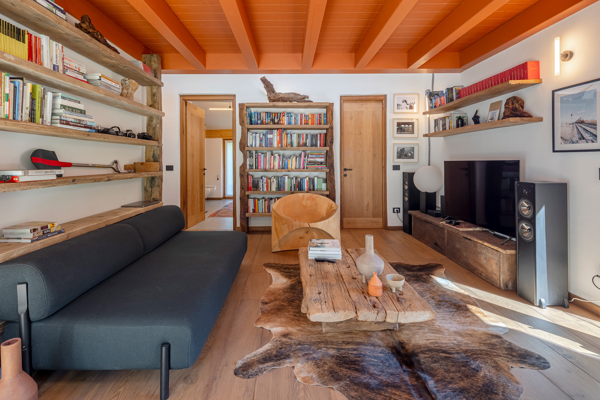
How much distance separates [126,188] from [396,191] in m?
3.95

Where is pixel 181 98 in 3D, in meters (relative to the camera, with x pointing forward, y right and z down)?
(5.03, -1.90, -1.62)

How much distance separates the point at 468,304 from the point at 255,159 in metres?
3.49

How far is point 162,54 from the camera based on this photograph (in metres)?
4.23

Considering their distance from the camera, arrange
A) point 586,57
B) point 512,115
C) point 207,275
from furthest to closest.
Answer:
point 512,115
point 586,57
point 207,275

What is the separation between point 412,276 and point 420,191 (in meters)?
2.04

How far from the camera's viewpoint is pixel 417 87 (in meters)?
5.11

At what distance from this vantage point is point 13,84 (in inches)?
69.5

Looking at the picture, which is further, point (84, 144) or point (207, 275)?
point (84, 144)

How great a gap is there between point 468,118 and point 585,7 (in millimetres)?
1670

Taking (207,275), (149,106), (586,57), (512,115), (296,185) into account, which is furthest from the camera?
(296,185)

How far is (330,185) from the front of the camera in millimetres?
4891

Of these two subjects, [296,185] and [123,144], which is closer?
[123,144]

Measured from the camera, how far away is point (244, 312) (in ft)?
7.79

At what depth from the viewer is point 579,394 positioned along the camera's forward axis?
1502 mm

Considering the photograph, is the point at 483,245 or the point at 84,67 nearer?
the point at 84,67

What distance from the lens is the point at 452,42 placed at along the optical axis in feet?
11.3

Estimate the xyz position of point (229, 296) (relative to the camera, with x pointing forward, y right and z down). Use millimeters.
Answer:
(2656, -595, 820)

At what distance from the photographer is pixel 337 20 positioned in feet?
10.8

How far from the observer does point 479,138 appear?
12.6 feet

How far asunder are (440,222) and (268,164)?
2620 mm

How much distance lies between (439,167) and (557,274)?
2.71 m

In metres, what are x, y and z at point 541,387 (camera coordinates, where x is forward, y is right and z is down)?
(1.54, 1.19, 0.92)
